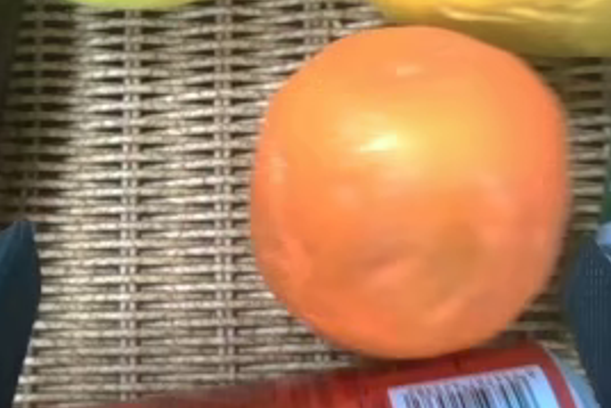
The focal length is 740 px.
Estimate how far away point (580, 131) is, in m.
0.22
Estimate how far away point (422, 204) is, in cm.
15.5
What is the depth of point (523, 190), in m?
0.16
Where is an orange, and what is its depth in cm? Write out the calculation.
Pixel: (411, 183)
Edge pixels: (410, 28), (410, 356)
Span in pixels = 356 − 28 = 328 px
Actual span ≈ 7.4 cm
Depth = focal length × actual span / span in pixels = 740 × 7.4 / 328 = 16.7 cm
